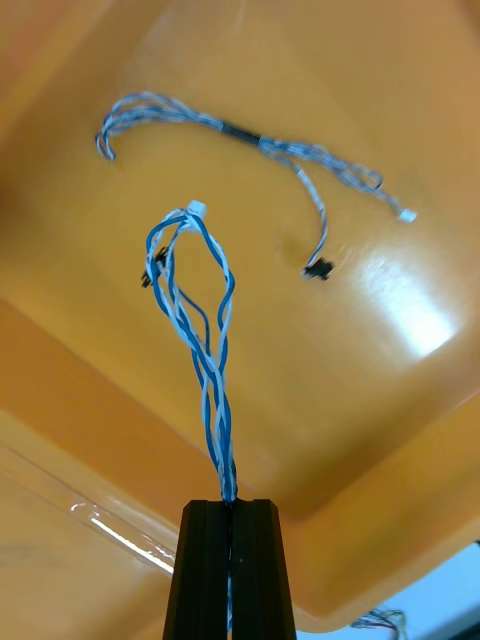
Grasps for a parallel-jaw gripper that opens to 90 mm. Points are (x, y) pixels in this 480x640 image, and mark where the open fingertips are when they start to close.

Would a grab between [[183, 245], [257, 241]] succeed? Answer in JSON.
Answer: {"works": false, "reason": "slips"}

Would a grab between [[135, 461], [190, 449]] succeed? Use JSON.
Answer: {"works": false, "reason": "misses"}

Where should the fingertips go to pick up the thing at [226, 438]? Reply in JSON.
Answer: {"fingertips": [[183, 402], [263, 400]]}

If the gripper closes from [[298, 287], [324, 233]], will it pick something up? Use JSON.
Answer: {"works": true}

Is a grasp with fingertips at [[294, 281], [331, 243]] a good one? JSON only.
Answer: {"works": true}

